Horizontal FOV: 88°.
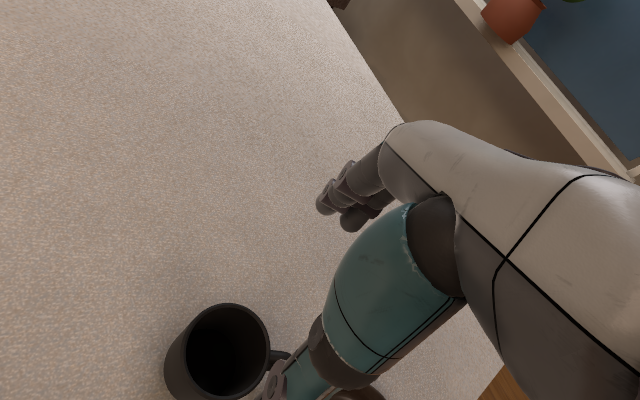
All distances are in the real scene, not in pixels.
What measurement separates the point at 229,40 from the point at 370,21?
2.181 m

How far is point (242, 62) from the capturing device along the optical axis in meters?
0.611

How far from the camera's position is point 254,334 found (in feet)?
1.018

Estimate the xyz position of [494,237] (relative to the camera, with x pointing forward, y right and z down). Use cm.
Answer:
(7.7, 4.0, 0.9)

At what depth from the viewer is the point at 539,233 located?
7.0 cm

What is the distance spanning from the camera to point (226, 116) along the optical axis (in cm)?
51.8

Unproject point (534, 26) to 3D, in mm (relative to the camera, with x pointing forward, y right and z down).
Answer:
(1515, 975, -788)

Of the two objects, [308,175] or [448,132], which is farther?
[308,175]

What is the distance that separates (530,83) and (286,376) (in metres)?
1.653

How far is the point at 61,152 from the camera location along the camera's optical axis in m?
0.357

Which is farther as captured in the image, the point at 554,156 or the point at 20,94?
the point at 554,156

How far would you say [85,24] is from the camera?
46.2cm

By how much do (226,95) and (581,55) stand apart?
158.9 cm

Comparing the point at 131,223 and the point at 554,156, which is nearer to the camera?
the point at 131,223

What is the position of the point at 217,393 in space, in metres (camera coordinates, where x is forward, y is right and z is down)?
(0.316, -0.097, 0.183)

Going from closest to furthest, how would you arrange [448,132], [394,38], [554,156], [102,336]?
[448,132], [102,336], [554,156], [394,38]

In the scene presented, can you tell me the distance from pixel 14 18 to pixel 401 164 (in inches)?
21.08

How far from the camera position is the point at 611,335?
55mm

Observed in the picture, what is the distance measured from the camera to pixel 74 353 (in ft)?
0.918

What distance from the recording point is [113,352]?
29.4 cm

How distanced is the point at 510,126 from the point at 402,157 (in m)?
2.083

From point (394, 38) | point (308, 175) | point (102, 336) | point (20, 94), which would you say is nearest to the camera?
point (102, 336)

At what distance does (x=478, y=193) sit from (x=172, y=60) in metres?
0.552
